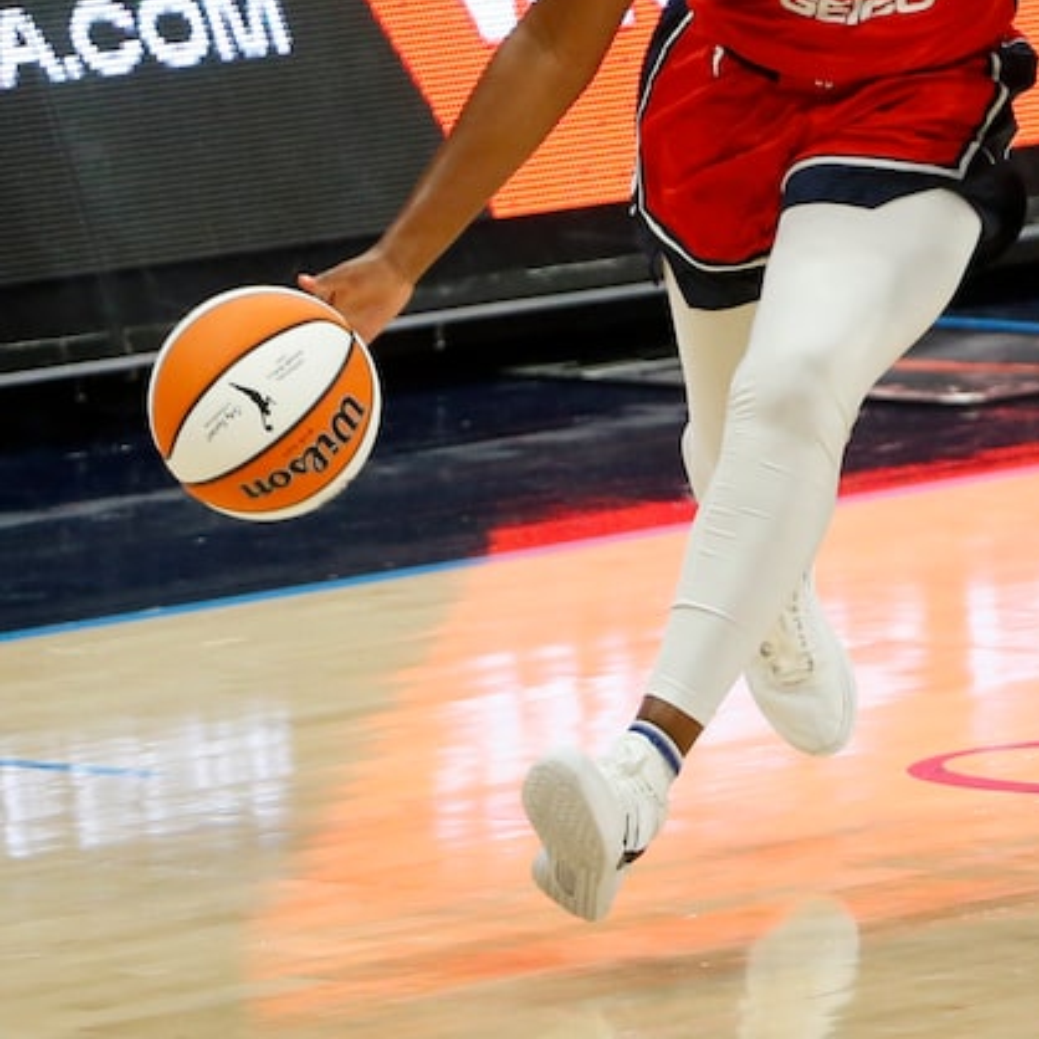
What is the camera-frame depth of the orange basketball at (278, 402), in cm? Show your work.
Opposite edges: (146, 402), (382, 402)
Physical size across the line of sight ≈ 28.8 cm
Size in the image = 382 - 146 = 236 px
Focal length ≈ 7870 px
Distance from the camera = focal length × physical size / size in the image = 7870 × 28.8 / 236 = 960.4 cm
